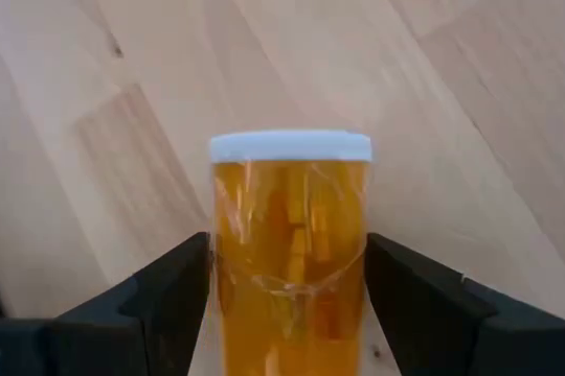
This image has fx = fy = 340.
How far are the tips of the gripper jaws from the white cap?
0.037 m, roughly.
